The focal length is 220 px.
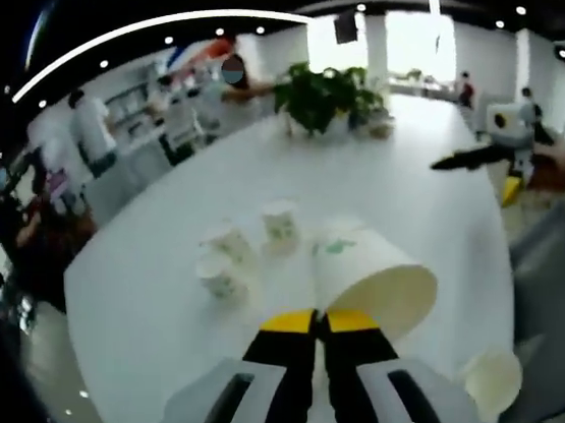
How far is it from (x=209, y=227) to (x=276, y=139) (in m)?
0.54

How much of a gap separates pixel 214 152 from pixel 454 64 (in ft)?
17.49

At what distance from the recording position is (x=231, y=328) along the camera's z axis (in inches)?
11.26

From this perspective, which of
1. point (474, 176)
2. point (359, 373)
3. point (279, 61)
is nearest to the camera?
point (359, 373)

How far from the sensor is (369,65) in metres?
4.04

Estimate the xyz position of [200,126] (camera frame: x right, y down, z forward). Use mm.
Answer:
(-1072, -1063, 2462)

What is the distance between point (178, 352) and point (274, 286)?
201 millimetres

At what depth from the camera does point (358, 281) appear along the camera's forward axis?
0.09 meters

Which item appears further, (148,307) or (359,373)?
(148,307)

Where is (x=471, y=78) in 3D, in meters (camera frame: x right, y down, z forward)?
(4.010, -3.059, 2.683)

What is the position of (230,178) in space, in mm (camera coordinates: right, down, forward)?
(-168, -105, 678)

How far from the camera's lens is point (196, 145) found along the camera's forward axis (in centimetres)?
260.3

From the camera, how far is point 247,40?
4610 mm

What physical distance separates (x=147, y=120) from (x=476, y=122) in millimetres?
5970

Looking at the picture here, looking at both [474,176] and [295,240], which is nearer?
[295,240]

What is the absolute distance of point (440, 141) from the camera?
645 mm

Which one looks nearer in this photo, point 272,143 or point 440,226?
point 440,226

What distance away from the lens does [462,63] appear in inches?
103.79

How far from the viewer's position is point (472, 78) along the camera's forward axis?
2.67 meters

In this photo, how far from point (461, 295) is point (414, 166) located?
421mm

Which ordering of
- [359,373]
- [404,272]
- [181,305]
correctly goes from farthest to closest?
[181,305]
[404,272]
[359,373]

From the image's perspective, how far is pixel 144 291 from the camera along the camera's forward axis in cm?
37.4

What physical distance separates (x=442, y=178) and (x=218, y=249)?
1.853 feet
